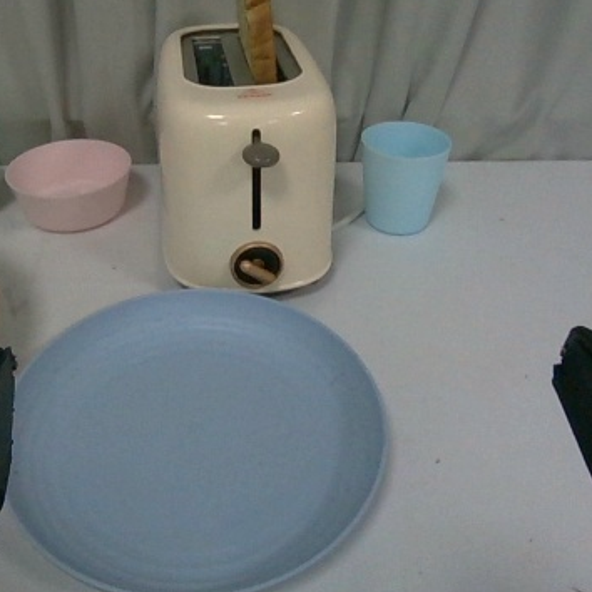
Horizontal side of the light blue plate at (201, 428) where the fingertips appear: right
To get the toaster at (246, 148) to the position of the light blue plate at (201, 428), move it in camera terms 1.2 inches to the left, 6.9 inches down and 1.5 inches back.
